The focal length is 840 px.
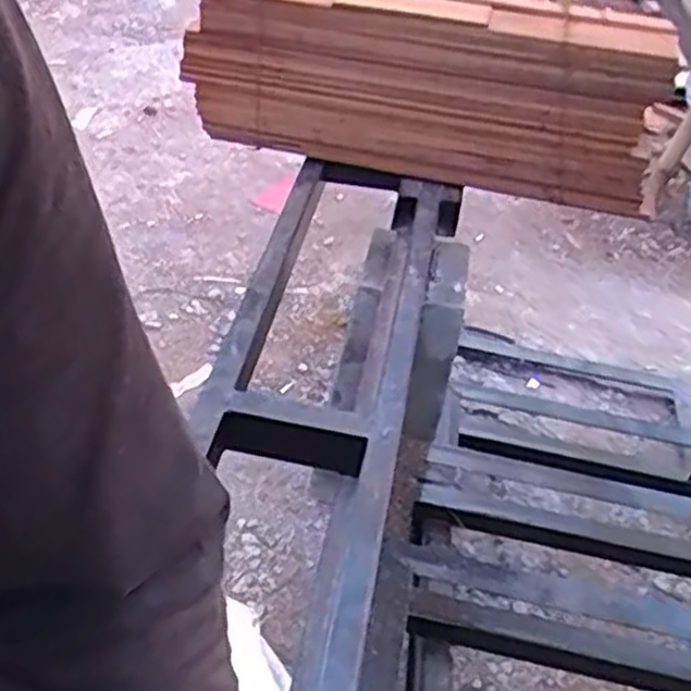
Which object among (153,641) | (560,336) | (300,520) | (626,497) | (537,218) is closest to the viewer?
(153,641)

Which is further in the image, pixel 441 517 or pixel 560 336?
pixel 560 336

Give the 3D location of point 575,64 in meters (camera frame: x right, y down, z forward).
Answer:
(0.294, -0.360, 1.081)

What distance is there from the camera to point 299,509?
1.560 metres

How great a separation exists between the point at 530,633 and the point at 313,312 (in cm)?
105.3

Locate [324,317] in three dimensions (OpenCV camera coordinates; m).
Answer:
(-0.050, -0.068, 1.991)

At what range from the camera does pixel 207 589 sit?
1.158 feet

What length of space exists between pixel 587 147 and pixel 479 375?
0.870 m

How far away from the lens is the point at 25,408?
0.245 meters

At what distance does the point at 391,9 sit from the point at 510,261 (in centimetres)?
128.8

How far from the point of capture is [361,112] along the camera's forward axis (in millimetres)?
1147

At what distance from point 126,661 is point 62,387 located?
0.430 ft

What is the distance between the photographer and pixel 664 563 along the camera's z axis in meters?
1.405

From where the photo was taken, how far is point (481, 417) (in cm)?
179.8

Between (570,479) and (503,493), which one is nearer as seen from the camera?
(570,479)

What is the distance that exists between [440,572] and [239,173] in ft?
5.781

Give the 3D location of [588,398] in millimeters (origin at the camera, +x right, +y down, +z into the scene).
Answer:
(547, 119, 1932)

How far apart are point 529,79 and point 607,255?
1.570 metres

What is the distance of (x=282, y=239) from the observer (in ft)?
3.296

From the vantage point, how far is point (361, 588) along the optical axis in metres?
0.653

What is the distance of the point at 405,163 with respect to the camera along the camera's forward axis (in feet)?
3.845

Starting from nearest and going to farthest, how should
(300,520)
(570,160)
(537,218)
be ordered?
(570,160) → (300,520) → (537,218)

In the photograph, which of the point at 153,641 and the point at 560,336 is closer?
the point at 153,641
